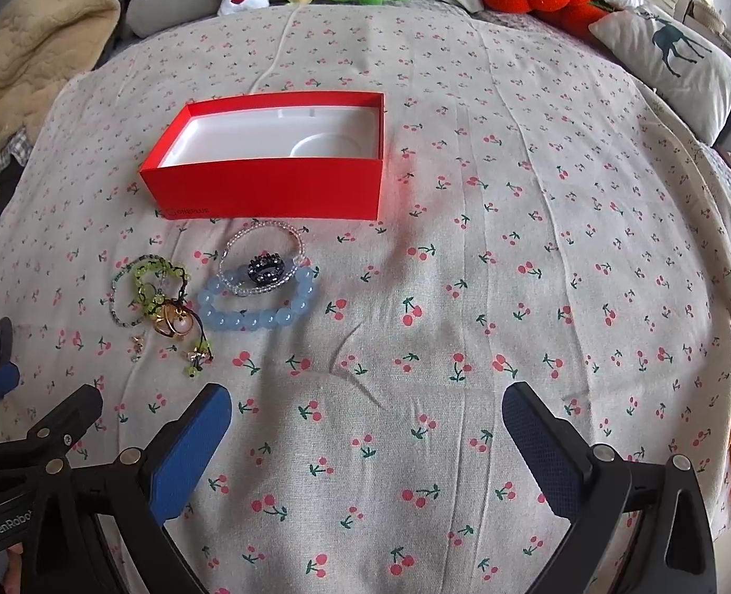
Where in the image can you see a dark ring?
(267,269)

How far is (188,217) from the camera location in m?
0.229

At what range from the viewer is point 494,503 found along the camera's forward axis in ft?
0.438

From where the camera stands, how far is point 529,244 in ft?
0.709

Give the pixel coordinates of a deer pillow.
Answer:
(679,54)

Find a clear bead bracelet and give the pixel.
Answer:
[264,228]

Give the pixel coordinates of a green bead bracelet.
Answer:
(156, 280)

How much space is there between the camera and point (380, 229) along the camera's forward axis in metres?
0.226

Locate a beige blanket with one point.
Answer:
[29, 54]

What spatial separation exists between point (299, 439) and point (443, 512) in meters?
0.083

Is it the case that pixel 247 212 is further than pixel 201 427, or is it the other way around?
pixel 247 212

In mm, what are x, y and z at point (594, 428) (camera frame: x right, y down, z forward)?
(142, 82, 151)

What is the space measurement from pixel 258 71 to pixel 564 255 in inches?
16.42

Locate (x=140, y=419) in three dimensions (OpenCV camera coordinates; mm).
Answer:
(-138, 76, 151)

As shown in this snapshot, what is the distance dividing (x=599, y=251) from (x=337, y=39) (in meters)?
0.420

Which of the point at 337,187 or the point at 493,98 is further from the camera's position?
the point at 493,98

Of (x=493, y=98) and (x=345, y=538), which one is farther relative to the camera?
(x=493, y=98)

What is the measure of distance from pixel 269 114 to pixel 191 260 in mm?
137

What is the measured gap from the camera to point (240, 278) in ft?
0.681

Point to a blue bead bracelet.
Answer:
(254, 314)

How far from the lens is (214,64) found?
341 mm

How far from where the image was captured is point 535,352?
17.8 cm

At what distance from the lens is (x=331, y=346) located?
182 mm
